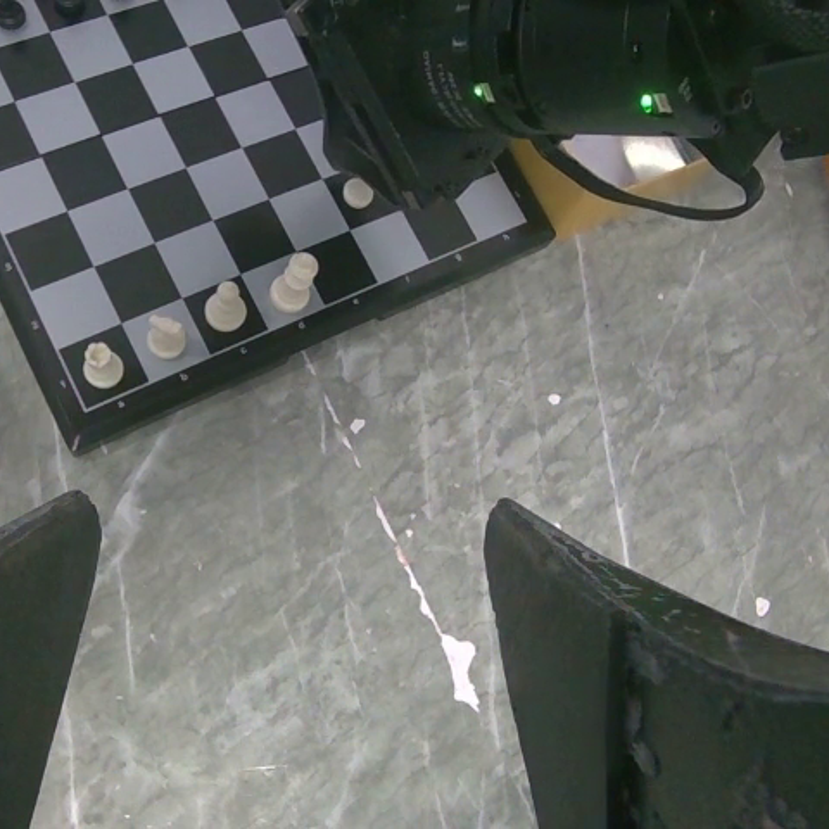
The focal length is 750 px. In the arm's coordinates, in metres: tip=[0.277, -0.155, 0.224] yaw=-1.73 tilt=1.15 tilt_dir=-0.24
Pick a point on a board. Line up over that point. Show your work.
Board: pixel (120, 125)
Where the gripper would land: (221, 569)
Gap right in the picture ≈ -0.063 m
Gap up in the picture ≈ 0.219 m
Picture right, in the arm's axes = (cos(yaw), sin(yaw)) = (cos(-1.73), sin(-1.73)) = (-0.159, -0.987)
Picture up, in the arm's axes = (-sin(yaw), cos(yaw)) = (0.987, -0.159)
Move = gap right × picture right + gap up × picture up = -0.063 × (-0.159, -0.987) + 0.219 × (0.987, -0.159) = (0.226, 0.027) m
Goal = tip + move = (0.277, -0.155) + (0.226, 0.027) = (0.503, -0.128) m
Length of the move = √(0.226² + 0.027²) = 0.228 m
Lined up to begin with (within 0.02 m)? 0.228 ≥ 0.02, so no
